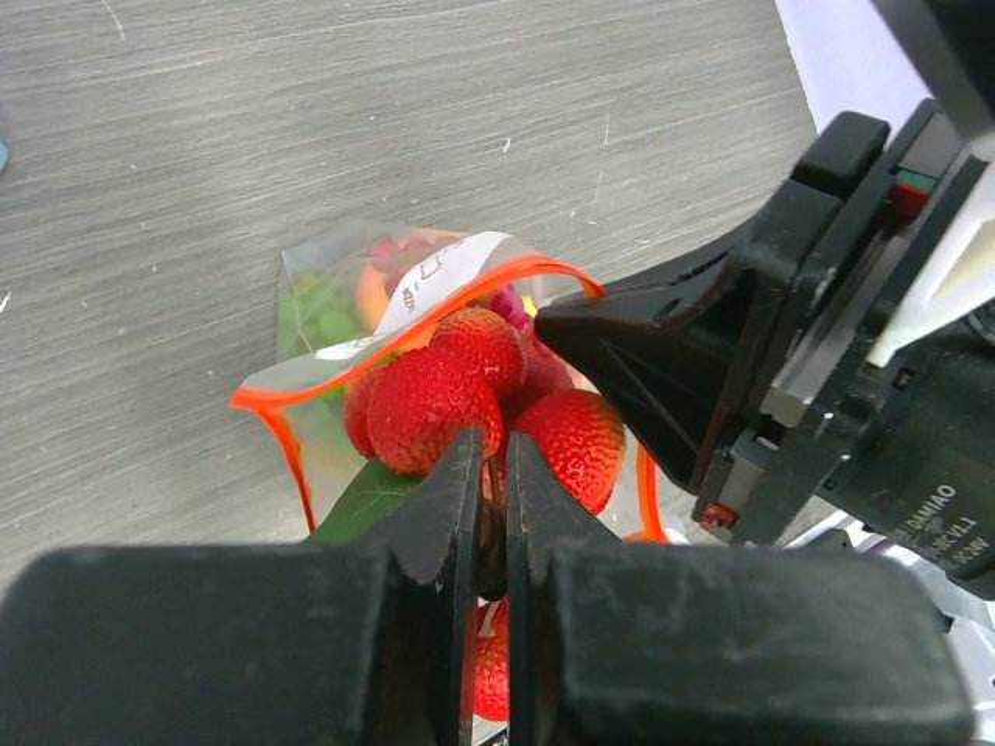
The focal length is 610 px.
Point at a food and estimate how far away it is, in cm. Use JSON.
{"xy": [571, 423], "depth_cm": 17.9}
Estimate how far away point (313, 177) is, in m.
0.407
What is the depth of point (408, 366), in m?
0.174
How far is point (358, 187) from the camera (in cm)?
41.9
